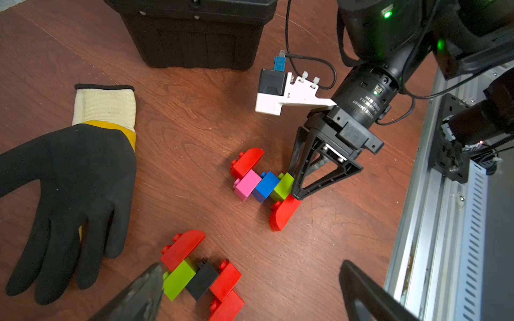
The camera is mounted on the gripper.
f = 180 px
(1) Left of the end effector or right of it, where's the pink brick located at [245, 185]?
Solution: left
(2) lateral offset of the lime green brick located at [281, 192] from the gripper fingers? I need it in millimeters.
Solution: 37 to the right
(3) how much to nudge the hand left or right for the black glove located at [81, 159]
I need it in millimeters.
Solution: 213 to the left
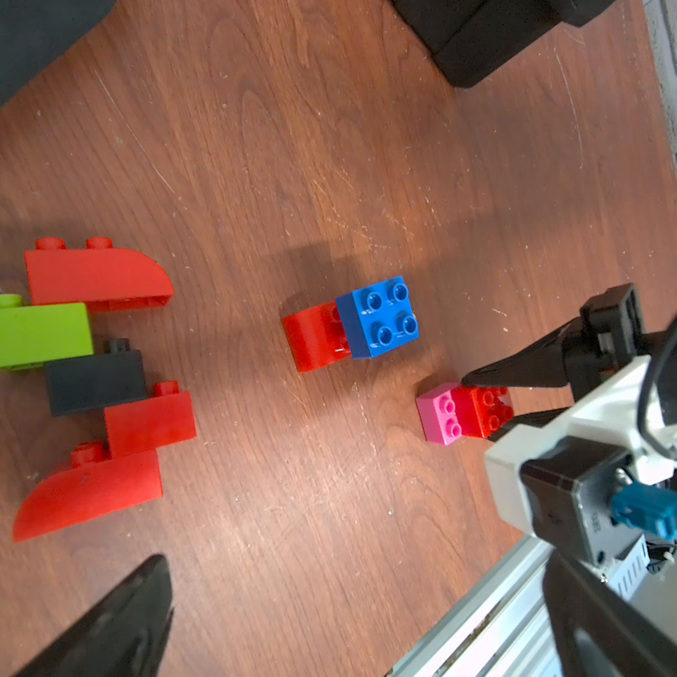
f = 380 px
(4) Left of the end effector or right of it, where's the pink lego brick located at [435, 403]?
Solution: right
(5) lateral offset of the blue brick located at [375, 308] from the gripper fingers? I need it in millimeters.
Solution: 7 to the right
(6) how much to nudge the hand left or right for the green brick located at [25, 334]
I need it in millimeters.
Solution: 120 to the left
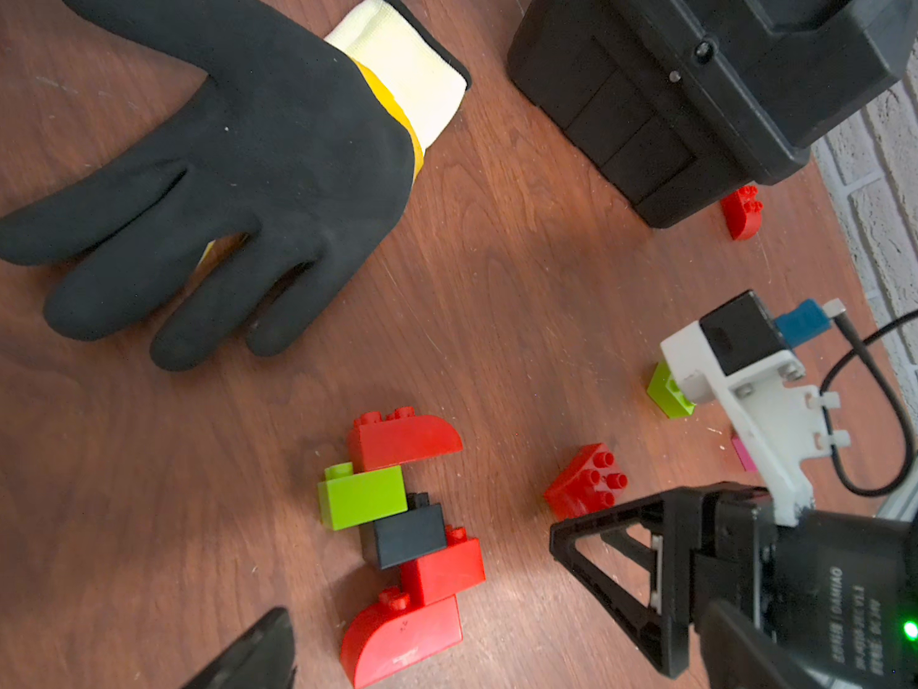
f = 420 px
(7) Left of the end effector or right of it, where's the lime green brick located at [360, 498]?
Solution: left
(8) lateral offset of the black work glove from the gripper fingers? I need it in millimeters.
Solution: 108 to the left
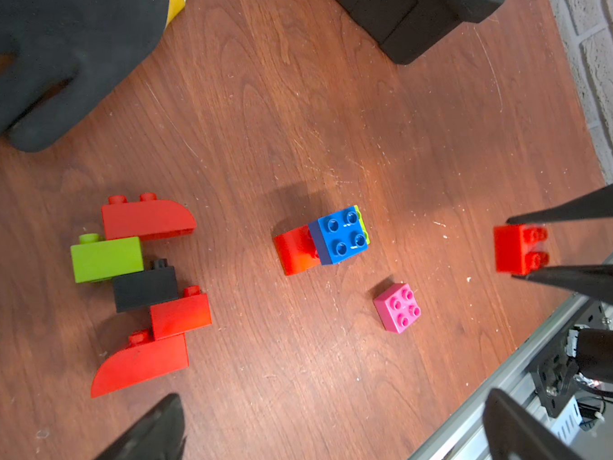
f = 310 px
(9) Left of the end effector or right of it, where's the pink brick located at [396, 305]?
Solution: right
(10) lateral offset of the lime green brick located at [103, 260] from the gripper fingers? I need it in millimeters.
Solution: 130 to the left
